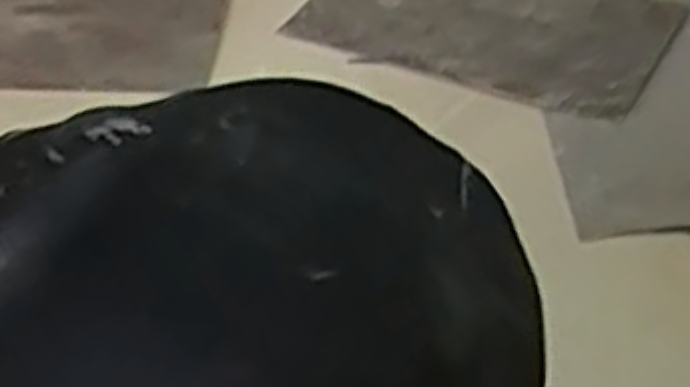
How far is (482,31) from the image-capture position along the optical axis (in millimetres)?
1086

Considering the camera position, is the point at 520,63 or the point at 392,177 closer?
the point at 392,177

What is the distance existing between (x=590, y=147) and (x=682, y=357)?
0.19 meters

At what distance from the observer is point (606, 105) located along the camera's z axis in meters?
1.00

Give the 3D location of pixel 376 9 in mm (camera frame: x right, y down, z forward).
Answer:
(29, -172, 1119)

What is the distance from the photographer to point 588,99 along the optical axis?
3.302 ft

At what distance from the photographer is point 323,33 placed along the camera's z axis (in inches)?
43.37

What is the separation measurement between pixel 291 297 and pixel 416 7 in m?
0.91

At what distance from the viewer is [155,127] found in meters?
0.27

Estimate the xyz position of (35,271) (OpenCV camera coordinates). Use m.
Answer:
(-0.066, 0.017, 0.258)

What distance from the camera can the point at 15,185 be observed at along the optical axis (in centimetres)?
27.7

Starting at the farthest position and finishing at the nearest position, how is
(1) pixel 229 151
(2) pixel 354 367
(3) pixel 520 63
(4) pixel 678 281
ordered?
(3) pixel 520 63 > (4) pixel 678 281 > (1) pixel 229 151 > (2) pixel 354 367

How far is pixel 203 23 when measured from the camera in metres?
1.11

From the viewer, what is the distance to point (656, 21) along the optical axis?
1.10m

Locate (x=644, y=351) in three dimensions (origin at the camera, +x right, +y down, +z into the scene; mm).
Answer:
(222, 117, 885)

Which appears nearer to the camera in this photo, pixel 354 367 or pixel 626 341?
pixel 354 367

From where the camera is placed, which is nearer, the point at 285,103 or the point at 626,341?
the point at 285,103

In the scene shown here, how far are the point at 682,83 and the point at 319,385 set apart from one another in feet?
2.67

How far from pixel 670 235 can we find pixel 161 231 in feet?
2.27

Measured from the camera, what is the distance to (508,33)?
108.4 centimetres

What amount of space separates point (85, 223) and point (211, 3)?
903mm

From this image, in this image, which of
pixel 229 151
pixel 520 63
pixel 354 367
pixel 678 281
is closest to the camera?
pixel 354 367
